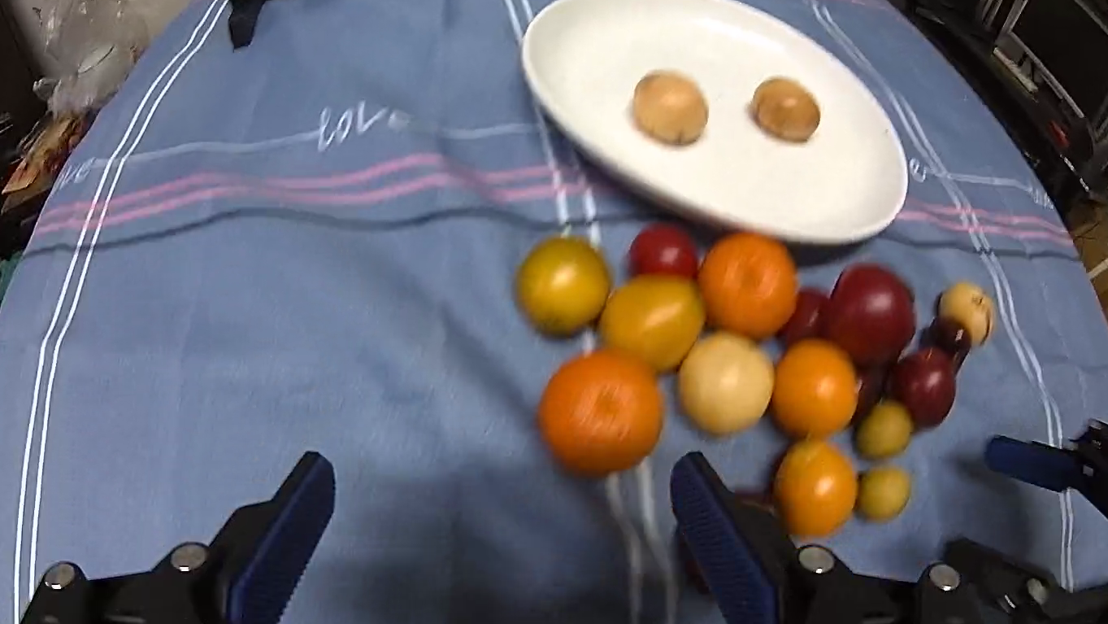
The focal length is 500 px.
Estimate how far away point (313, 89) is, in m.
0.293
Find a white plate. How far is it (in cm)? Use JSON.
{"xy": [836, 185], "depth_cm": 24.6}
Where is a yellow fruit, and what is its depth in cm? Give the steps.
Position in the image: (652, 321)
Opposite edges: (611, 295), (698, 338)
Span in the image = √((698 − 611)² + (338 − 295)²) = 97 px
Physical span ≈ 3.8 cm
Depth = focal length × physical span / span in the image = 500 × 3.8 / 97 = 19.6 cm
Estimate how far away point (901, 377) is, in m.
0.172
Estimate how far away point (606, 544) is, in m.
0.165
